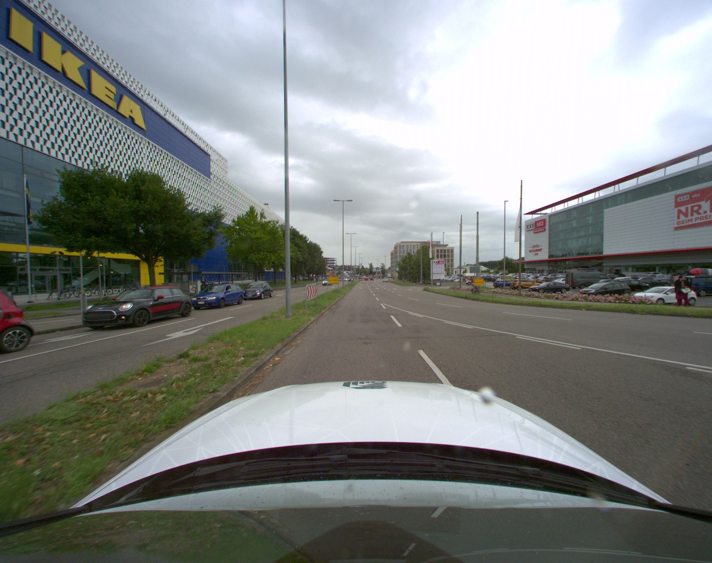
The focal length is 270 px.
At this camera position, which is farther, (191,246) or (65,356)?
(191,246)

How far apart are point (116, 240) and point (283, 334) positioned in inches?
776

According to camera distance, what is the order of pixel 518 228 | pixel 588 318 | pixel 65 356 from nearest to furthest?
1. pixel 65 356
2. pixel 588 318
3. pixel 518 228

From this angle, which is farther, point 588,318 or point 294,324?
point 588,318

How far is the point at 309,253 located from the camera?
255 ft

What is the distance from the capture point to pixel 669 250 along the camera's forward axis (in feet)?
195

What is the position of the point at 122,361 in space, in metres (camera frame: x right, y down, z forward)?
(-4.60, 1.55, 5.14)

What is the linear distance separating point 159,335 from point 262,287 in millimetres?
15107

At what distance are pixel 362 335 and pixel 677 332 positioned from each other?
901cm

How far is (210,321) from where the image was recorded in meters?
10.5

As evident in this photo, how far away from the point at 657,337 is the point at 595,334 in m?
1.34

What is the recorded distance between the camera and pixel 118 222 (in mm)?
17869

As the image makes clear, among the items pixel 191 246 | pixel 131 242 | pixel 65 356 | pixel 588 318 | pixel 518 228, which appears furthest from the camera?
pixel 518 228

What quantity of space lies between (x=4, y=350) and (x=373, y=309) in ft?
39.4

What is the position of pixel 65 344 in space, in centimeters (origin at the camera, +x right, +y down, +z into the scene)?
(-776, 168, 700)

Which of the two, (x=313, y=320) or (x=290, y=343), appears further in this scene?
(x=313, y=320)

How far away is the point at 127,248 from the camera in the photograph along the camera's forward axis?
23638 mm

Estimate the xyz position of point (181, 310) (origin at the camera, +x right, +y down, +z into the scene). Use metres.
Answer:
(-7.86, 1.31, 11.70)

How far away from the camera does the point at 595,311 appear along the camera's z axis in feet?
43.1

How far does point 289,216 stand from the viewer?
386 inches

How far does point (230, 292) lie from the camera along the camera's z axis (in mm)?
16642

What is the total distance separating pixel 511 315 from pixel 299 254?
5424cm

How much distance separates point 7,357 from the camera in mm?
5929
